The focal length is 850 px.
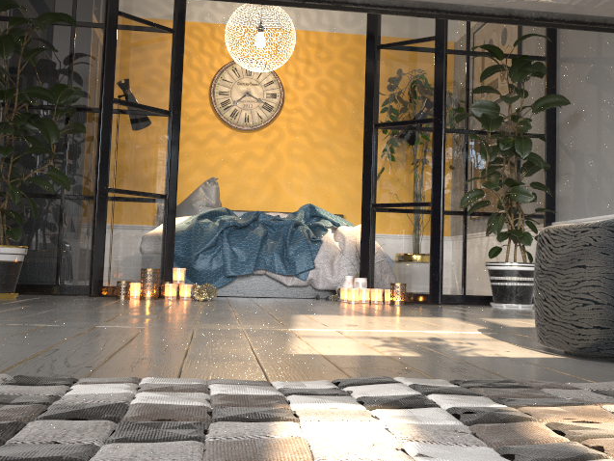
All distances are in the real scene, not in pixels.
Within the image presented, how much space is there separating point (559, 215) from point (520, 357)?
13.2ft

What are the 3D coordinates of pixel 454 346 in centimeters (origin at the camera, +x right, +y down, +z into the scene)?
(41, 32, 237)

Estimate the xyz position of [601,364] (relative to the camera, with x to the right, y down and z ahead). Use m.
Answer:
(0.70, 0.32, 1.99)

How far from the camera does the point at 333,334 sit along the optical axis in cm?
275

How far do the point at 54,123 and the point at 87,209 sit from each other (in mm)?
685

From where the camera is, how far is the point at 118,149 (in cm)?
534

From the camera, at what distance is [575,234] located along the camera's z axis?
2.08 meters

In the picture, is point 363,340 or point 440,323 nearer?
point 363,340

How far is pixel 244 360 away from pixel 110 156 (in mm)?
3632

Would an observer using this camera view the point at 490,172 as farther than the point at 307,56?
No

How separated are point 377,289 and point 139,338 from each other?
3267 mm

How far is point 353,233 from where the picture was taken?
20.9ft

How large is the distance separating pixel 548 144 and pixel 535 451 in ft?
17.8

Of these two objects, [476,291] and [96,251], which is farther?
[476,291]

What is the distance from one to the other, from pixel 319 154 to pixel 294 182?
0.38 metres

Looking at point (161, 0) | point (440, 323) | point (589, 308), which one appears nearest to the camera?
point (589, 308)

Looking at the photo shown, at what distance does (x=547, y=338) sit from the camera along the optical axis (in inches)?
86.3

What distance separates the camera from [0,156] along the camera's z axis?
561 centimetres

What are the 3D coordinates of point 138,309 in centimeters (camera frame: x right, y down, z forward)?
(-78, 36, 405)

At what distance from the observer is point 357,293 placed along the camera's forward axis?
5.51m

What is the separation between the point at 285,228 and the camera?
21.0ft

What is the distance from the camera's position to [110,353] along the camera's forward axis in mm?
1971

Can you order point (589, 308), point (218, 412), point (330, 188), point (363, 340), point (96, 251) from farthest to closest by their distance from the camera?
point (330, 188), point (96, 251), point (363, 340), point (589, 308), point (218, 412)
